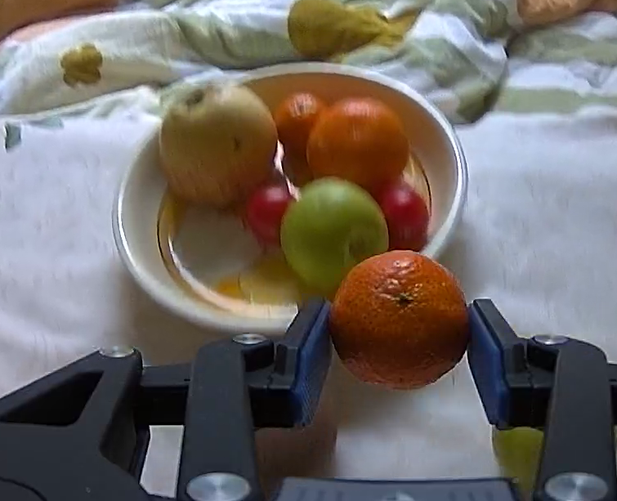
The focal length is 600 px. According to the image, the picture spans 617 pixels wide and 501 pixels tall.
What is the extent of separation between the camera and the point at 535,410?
94 millimetres

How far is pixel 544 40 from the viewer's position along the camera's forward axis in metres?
0.737

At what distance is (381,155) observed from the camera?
1.047 ft

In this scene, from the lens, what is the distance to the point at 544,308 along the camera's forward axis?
29.2cm

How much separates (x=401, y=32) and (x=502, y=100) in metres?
0.158

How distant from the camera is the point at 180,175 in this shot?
0.334 m

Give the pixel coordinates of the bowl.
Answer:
[142,255]

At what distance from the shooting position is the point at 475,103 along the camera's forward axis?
65.5 cm

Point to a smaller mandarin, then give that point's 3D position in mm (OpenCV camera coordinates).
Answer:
[400,320], at (19, 15, 125)

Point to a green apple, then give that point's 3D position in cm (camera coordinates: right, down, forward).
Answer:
(334, 230), at (1.2, -0.9, 28.2)

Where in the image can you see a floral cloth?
[592, 198]

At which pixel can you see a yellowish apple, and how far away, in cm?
(220, 145), 32.2 cm

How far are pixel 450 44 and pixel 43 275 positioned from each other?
49.8 centimetres

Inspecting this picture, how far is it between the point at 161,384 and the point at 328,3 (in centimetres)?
72.4

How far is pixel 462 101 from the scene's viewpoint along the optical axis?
0.630 m

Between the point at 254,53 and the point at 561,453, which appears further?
the point at 254,53

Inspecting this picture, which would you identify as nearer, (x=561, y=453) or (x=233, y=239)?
(x=561, y=453)

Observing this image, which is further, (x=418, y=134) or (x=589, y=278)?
(x=418, y=134)

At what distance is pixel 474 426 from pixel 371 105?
0.586 feet

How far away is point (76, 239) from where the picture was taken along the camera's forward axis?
364mm

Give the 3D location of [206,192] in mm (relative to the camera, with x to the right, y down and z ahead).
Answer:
(-57, -31, 337)

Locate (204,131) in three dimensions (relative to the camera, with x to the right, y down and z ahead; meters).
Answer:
(-0.057, -0.063, 0.322)
